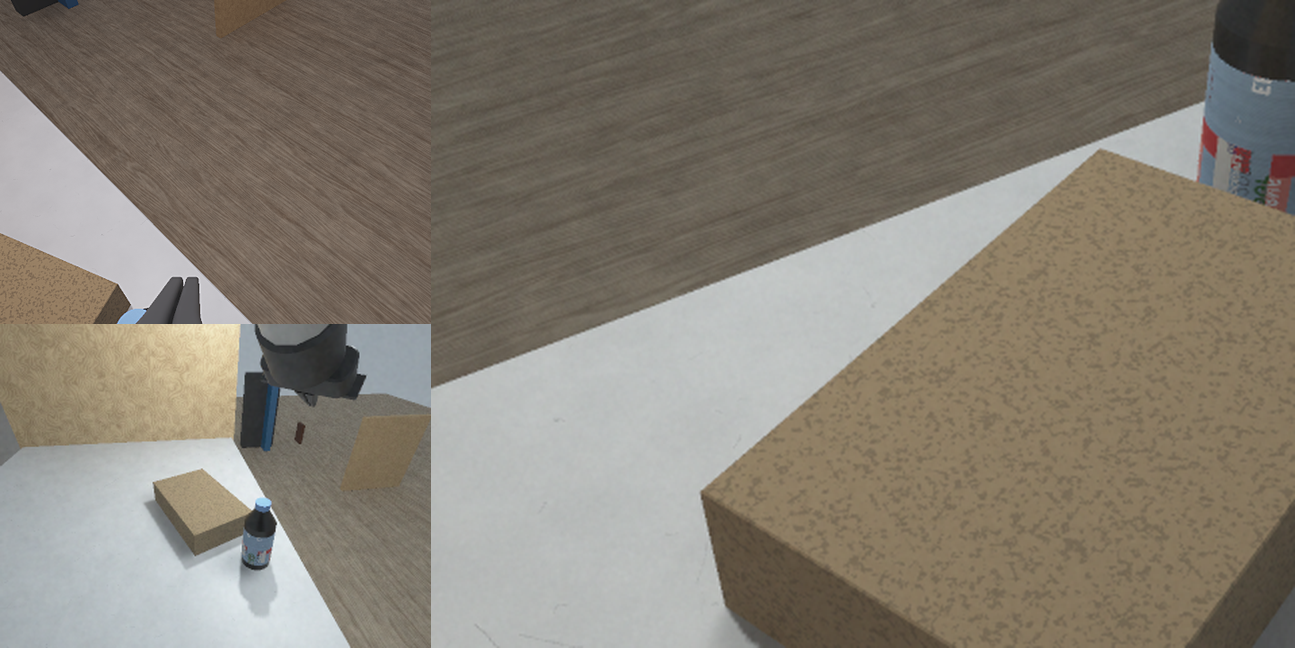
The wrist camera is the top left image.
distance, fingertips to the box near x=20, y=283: 0.40 m
